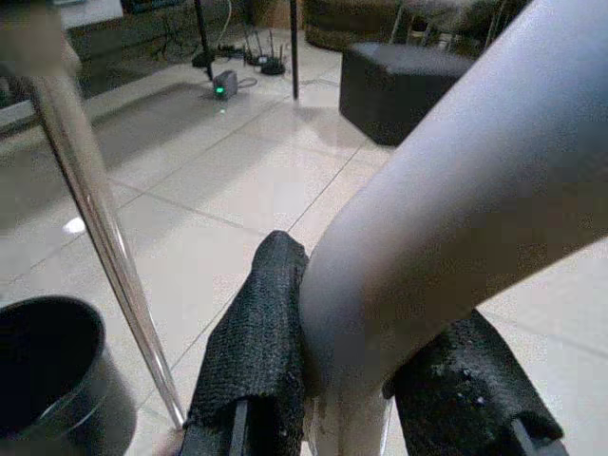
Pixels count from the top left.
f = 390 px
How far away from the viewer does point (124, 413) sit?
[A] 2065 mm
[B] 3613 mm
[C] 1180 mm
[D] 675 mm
[D] 675 mm

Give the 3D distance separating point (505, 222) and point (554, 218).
7 mm

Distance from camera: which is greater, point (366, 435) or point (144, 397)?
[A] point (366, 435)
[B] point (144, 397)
[B] point (144, 397)

